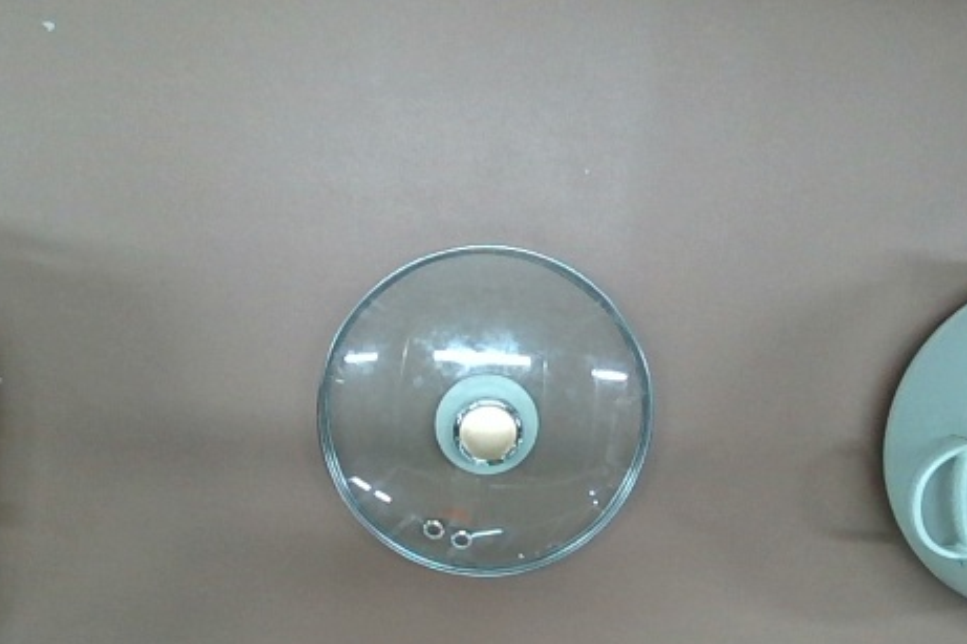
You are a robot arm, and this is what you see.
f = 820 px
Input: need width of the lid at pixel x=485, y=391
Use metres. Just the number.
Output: 0.238
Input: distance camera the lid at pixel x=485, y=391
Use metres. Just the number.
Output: 0.555
